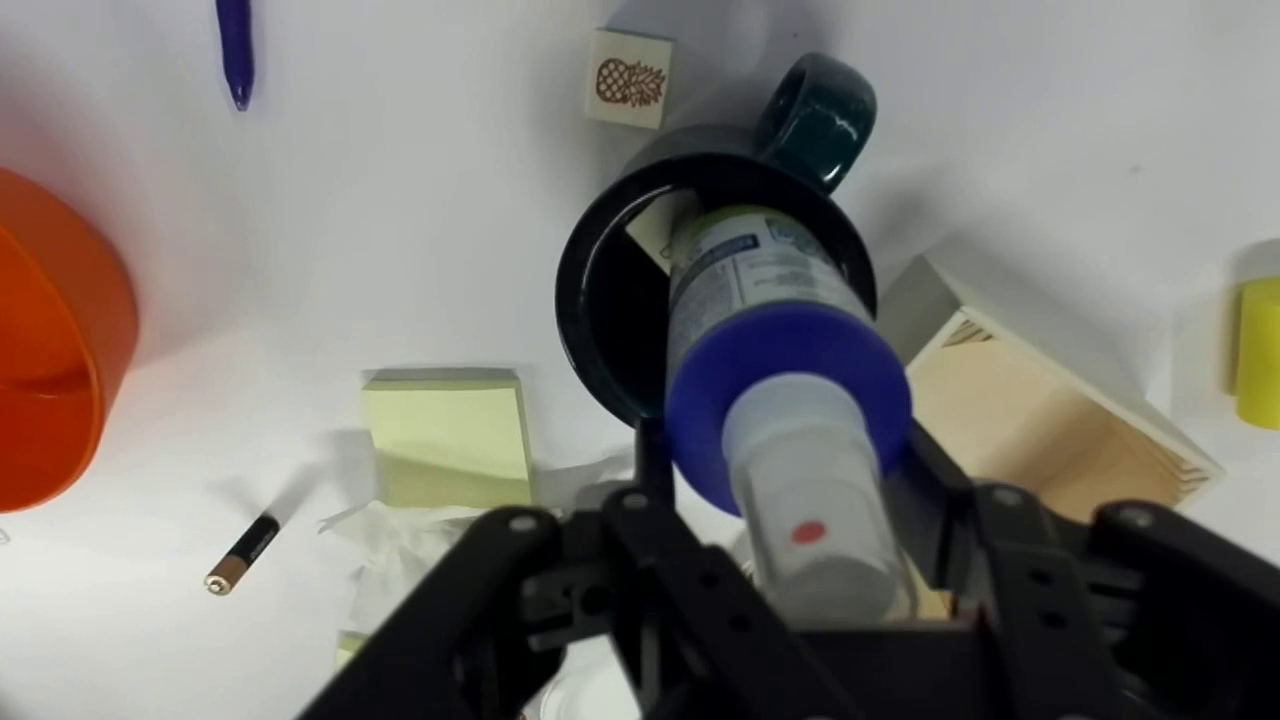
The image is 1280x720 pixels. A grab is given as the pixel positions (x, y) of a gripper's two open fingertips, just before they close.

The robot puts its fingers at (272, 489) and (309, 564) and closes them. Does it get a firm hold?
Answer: No

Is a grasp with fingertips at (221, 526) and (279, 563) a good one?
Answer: Yes

